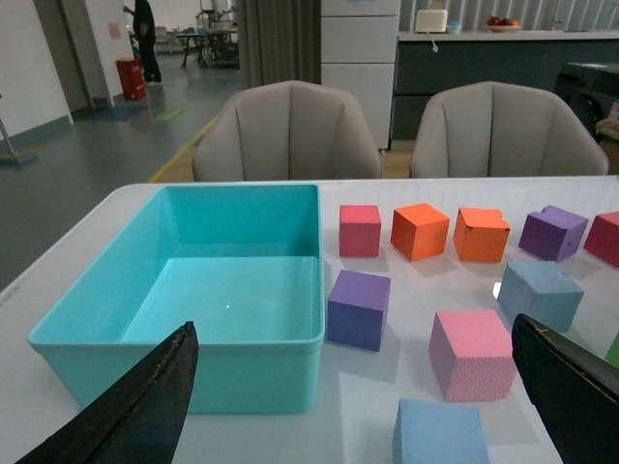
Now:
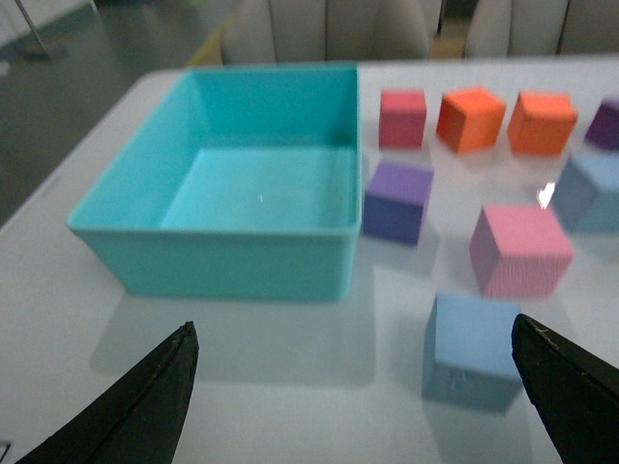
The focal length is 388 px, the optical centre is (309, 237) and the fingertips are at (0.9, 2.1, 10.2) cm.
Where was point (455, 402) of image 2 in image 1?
out of view
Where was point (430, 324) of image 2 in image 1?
[396, 433]
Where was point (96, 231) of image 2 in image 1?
[56, 346]
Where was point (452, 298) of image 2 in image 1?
[415, 404]
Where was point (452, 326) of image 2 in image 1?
[416, 434]
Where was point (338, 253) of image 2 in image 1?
[304, 362]
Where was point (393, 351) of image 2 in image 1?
[361, 463]
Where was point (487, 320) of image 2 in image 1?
[450, 426]
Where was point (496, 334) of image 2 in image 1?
[460, 440]
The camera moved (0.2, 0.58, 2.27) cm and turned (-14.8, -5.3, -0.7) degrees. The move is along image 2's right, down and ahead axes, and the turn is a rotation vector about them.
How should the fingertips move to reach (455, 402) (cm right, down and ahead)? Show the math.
Match in image 1: out of view, so can't triangulate
Depth by eye ≈ 28.4 cm
Right of the camera ≈ 10.8 cm
Down from the camera ≈ 12.2 cm
From the fingertips = (right, down, depth) - fingertips = (10.8, 12.2, 28.4) - (0.9, 2.1, 10.2) = (9.9, 10.1, 18.2) cm
Is that point where the fingertips would close? no
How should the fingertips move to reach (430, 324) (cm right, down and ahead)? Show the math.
Match in image 1: (396, 433)
Lens distortion: small
Corrected for the turn = (396, 433) rotated by (14.8, 5.3, 0.7) degrees = (423, 324)
Shift in x = 423 - 430 = -7 px, too small to triangulate
Depth by eye ≈ 29.3 cm
Right of the camera = (x - centre x) × depth / focal length = (430 - 309) × 29.3 / 388 = 9.1 cm
Down from the camera = (y - centre y) × depth / focal length = (324 - 237) × 29.3 / 388 = 6.6 cm
From the fingertips = (right, down, depth) - fingertips = (9.1, 6.6, 29.3) - (0.9, 2.1, 10.2) = (8.2, 4.5, 19.1) cm
Is that point where the fingertips would close? no
